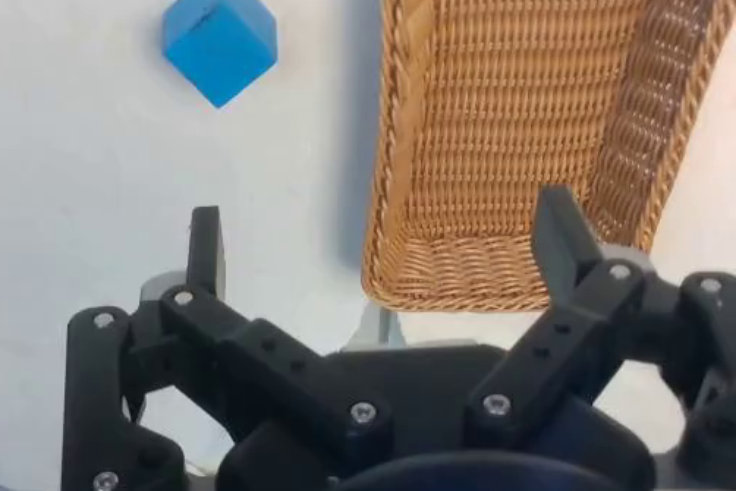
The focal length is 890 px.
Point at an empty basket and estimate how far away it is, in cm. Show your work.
Pixel: (530, 119)
Edges: (379, 139), (687, 143)
Span in the image = √((687 - 379)² + (143 - 139)²) = 308 px
Real span ≈ 18.9 cm
Distance from the camera = focal length · real span / span in the image = 890 · 18.9 / 308 = 54.6 cm
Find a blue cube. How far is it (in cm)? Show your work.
Pixel: (219, 37)
Edges: (181, 73), (260, 0)
Span in the image = √((260 - 181)² + (73 - 0)²) = 108 px
Real span ≈ 6.7 cm
Distance from the camera = focal length · real span / span in the image = 890 · 6.7 / 108 = 55.2 cm
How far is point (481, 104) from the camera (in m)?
0.583
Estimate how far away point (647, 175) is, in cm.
58.0
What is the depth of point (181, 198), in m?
0.651
